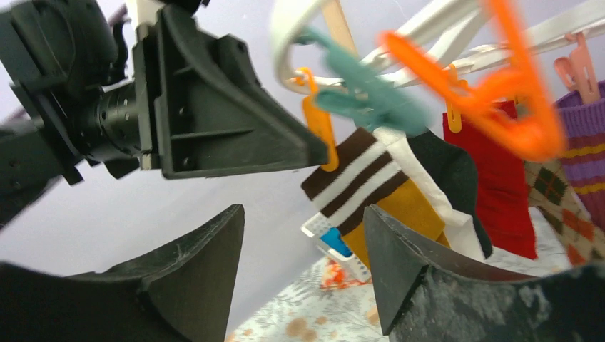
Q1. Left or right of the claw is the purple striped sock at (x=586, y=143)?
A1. Right

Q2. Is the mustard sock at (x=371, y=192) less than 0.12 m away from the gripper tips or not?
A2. Yes

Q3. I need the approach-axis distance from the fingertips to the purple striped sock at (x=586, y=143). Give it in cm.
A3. Roughly 10.6 cm

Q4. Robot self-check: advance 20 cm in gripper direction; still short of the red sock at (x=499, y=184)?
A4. No

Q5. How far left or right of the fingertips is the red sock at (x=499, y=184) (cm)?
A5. 19.3 cm to the right

